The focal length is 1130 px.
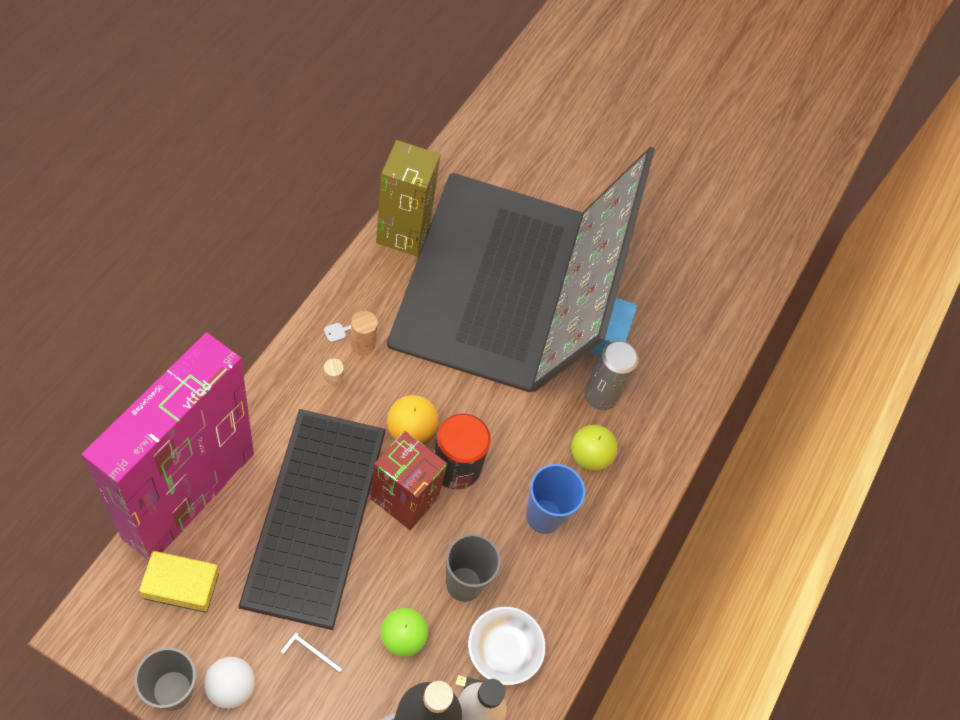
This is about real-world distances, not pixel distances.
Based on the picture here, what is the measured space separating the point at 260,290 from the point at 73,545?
0.70 meters

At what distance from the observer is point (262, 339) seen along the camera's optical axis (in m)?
2.55

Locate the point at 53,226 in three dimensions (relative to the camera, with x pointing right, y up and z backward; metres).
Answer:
(-0.992, 0.310, -2.618)

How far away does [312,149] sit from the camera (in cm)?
281.3

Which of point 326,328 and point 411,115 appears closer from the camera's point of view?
point 326,328

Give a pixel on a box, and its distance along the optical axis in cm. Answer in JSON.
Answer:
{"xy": [407, 480], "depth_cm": 148.7}

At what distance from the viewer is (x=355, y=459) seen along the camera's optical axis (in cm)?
161.6

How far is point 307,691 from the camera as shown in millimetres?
1475

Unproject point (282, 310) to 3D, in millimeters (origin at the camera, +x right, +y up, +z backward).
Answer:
(-454, 114, -2591)

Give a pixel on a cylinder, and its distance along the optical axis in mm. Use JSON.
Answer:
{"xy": [363, 332], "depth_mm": 1654}

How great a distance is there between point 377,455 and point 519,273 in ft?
1.28

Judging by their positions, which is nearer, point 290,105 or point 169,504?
point 169,504

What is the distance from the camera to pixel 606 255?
5.438ft

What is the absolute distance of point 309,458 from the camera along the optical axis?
1.61 meters

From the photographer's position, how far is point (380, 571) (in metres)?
1.56

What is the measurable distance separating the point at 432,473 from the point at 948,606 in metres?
1.50

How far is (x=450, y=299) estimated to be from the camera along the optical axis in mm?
1765

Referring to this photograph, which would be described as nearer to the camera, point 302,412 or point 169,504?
point 169,504

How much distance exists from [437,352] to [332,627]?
0.45 m
